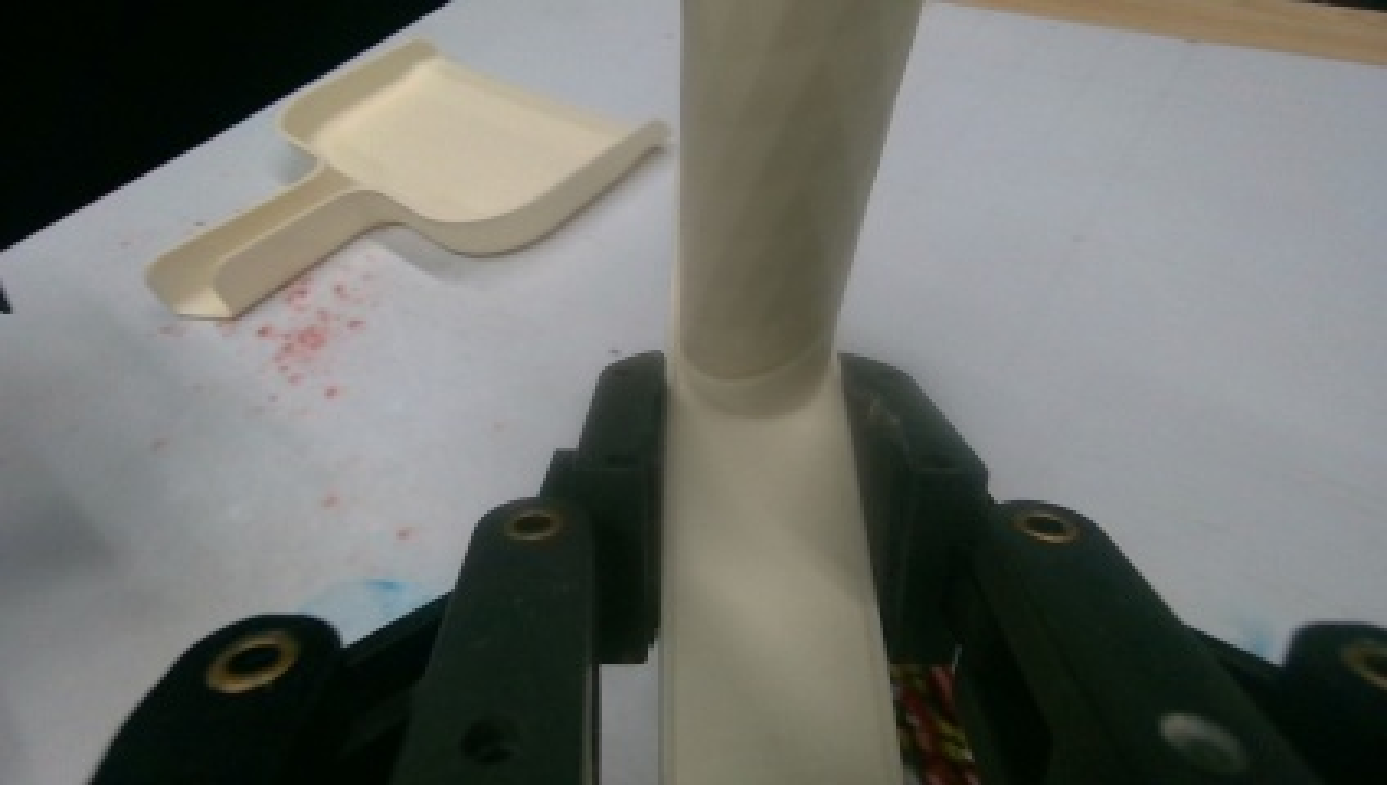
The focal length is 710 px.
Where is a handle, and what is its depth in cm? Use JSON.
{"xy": [224, 269], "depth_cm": 25.7}
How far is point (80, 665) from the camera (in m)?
0.19
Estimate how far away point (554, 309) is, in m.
0.25
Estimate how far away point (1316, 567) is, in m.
0.16
